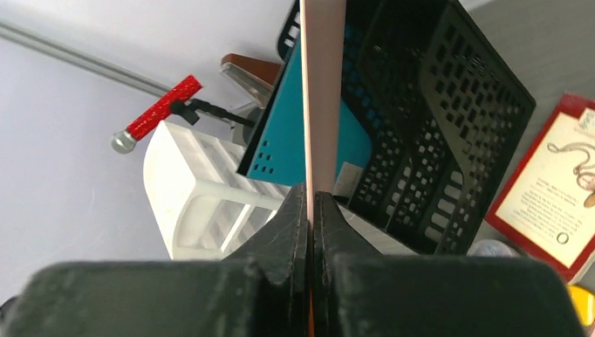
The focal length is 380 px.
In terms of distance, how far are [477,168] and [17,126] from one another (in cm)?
86.7

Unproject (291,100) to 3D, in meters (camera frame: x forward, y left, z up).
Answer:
(0.457, 0.006, 0.082)

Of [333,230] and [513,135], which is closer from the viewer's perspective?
[333,230]

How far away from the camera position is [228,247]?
0.72 meters

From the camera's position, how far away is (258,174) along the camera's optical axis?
0.46 meters

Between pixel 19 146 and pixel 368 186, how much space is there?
0.70 metres

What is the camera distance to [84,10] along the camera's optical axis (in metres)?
0.75

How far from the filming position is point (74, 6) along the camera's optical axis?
2.422ft

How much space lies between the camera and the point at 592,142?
416 millimetres

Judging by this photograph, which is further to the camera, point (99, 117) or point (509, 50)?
point (99, 117)

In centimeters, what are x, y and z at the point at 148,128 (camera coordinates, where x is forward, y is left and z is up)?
(82.3, 31.7, 8.6)

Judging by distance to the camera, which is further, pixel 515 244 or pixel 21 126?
pixel 21 126

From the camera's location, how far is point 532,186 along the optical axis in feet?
1.53

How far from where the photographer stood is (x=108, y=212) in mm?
887

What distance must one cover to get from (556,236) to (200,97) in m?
0.89

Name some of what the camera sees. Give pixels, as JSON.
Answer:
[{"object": "pink folder", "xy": [324, 58]}]

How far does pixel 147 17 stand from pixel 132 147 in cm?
27.0

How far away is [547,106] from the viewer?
0.50m
